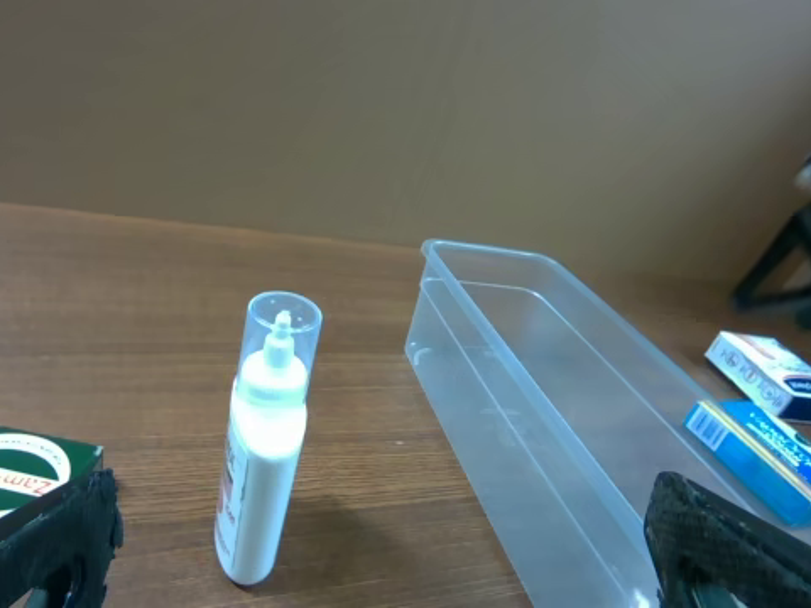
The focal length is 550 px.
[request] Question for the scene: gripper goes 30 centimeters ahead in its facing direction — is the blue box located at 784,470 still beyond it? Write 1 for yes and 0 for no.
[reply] 0
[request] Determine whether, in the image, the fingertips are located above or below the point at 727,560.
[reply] Above.
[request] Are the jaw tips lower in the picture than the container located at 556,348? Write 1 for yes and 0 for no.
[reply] 1.
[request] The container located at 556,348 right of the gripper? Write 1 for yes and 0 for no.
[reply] 1
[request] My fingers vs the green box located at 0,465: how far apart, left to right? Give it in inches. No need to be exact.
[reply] 7 inches to the left.
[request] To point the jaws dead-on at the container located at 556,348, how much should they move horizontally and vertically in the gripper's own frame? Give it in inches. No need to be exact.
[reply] 6 inches to the right and 7 inches down.
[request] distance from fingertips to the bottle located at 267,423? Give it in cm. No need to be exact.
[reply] About 13 centimeters.
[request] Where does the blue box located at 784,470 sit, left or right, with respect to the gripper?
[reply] Right.
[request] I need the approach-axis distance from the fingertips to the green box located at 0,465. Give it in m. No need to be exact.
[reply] About 0.12 meters.
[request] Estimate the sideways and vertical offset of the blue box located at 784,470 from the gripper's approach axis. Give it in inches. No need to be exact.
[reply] 8 inches to the right and 5 inches down.
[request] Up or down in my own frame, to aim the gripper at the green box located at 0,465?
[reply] Down.
